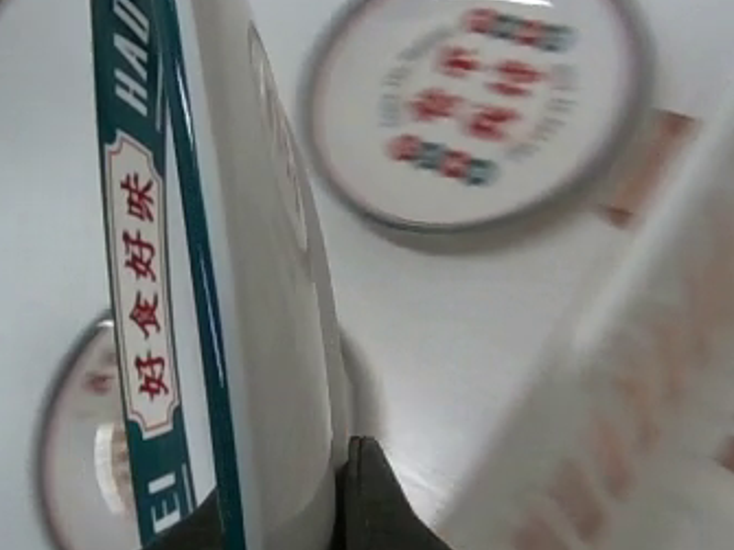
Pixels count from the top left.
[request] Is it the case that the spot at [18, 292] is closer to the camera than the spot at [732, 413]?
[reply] no
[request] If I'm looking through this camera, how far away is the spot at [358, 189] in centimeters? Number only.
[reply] 52
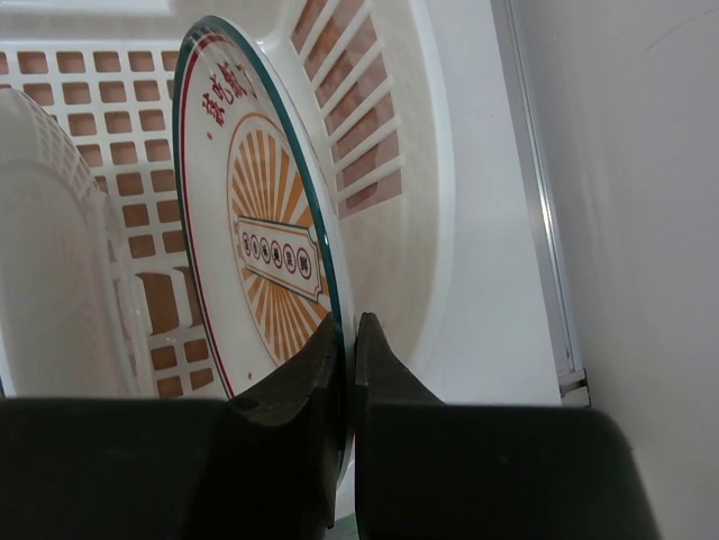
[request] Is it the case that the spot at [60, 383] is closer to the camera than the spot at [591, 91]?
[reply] yes
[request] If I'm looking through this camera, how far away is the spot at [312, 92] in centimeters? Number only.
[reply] 33
